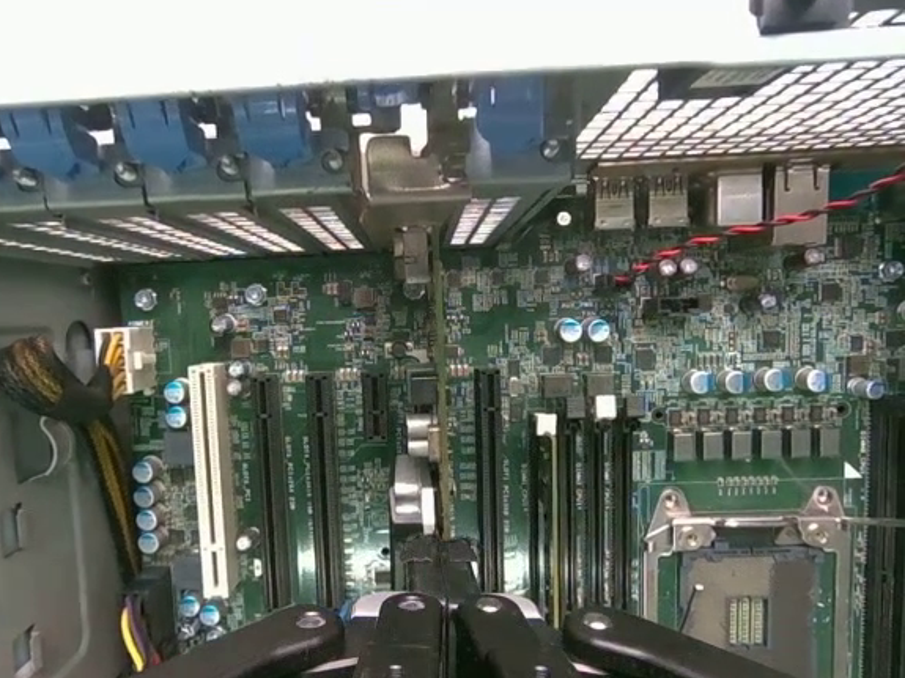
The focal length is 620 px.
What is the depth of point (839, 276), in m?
0.220
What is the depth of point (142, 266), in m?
0.229
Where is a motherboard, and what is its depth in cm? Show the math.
Position in the image: (650, 449)
Edges: (132, 415), (869, 452)
Span in pixels = √((869 - 132)² + (452 - 415)²) = 738 px
True span ≈ 27.4 cm
Distance = focal length · true span / span in pixels = 620 · 27.4 / 738 = 23.0 cm
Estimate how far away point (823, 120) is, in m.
0.153
